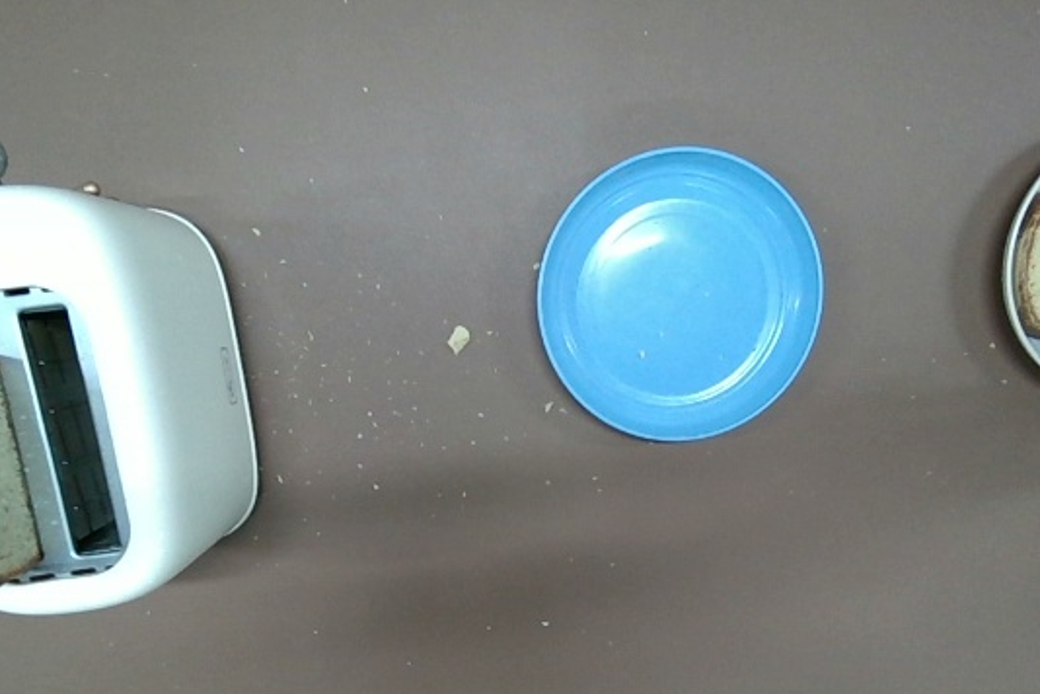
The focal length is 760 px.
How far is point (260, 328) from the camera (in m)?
0.534
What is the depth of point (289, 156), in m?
0.514
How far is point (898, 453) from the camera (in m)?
0.567
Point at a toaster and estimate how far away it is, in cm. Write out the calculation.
Location: (96, 297)
Opposite edges: (23, 186), (115, 603)
Apparent size = √((115 - 23)² + (603 - 186)²) = 427 px
True size ≈ 21.5 cm
Distance from the camera = focal length · true size / apparent size = 760 · 21.5 / 427 = 38.3 cm
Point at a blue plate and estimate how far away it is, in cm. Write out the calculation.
Location: (680, 268)
Opposite edges: (680, 149), (680, 439)
Apparent size = 439 - 149 = 290 px
True size ≈ 19.9 cm
Distance from the camera = focal length · true size / apparent size = 760 · 19.9 / 290 = 52.2 cm
